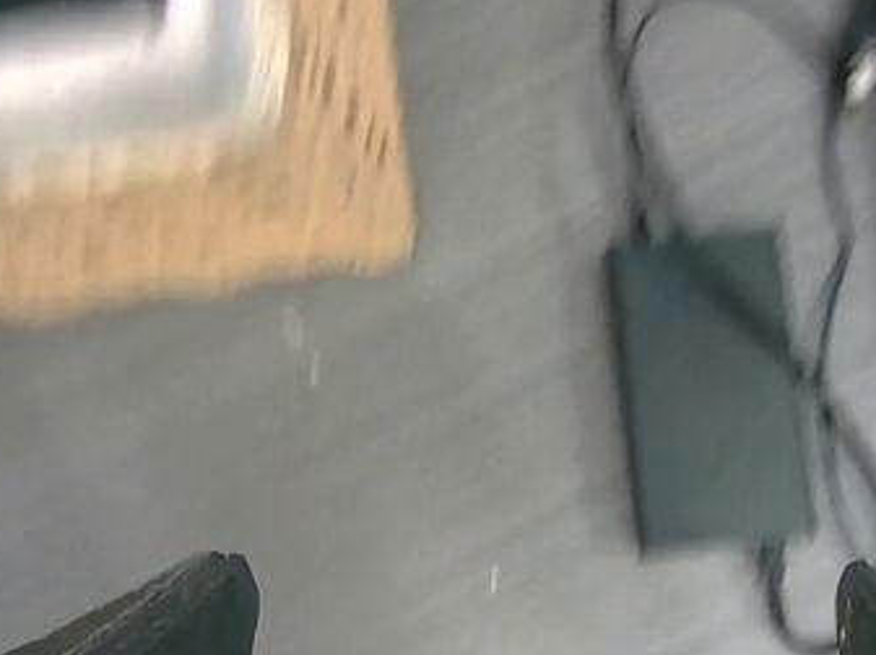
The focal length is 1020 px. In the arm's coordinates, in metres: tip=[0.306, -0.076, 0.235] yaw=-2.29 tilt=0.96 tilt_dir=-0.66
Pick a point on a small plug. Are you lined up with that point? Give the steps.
Small plug: pixel (869, 63)
Going straight down, the gripper lands at: (599, 554)
Error right in the picture ≈ 0.095 m
Error up in the picture ≈ 0.169 m
Picture right, in the arm's axes = (cos(yaw), sin(yaw)) = (cos(-2.29), sin(-2.29)) = (-0.659, -0.752)
Picture up, in the arm's axes = (-sin(yaw), cos(yaw)) = (0.752, -0.659)
Move = error right × picture right + error up × picture up = 0.095 × (-0.659, -0.752) + 0.169 × (0.752, -0.659) = (0.064, -0.183) m
New position = tip + move = (0.306, -0.076) + (0.064, -0.183) = (0.370, -0.259) m
Distance to move = √(0.064² + (-0.183)²) = 0.194 m
Lined up (within 0.02 m)? 0.194 ≥ 0.02, so no
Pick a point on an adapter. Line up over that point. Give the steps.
Adapter: pixel (713, 401)
Going straight down, the gripper lands at: (599, 554)
Error right in the picture ≈ 0.038 m
Error up in the picture ≈ 0.049 m
Picture right, in the arm's axes = (cos(yaw), sin(yaw)) = (cos(-2.29), sin(-2.29)) = (-0.659, -0.752)
Picture up, in the arm's axes = (-sin(yaw), cos(yaw)) = (0.752, -0.659)
Move = error right × picture right + error up × picture up = 0.038 × (-0.659, -0.752) + 0.049 × (0.752, -0.659) = (0.012, -0.061) m
New position = tip + move = (0.306, -0.076) + (0.012, -0.061) = (0.318, -0.137) m
Distance to move = √(0.012² + (-0.061)²) = 0.062 m
Lined up already (within 0.02 m)? 0.062 ≥ 0.02, so no
